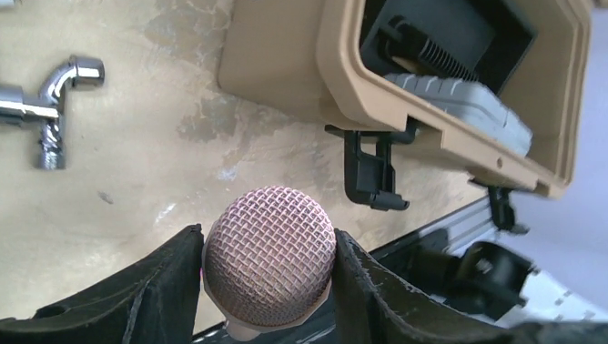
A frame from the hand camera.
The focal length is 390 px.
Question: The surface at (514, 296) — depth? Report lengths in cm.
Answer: The surface at (514, 296) sits about 45.5 centimetres away.

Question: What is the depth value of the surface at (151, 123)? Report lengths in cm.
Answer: I'd estimate 31.2 centimetres.

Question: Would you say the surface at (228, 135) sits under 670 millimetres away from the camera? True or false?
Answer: true

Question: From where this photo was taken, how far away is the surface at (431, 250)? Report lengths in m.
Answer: Its depth is about 0.560 metres.

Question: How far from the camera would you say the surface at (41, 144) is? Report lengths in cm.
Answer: Close to 24.8 centimetres.

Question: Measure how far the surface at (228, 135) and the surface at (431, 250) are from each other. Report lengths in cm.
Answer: I'd say 35.2 centimetres.

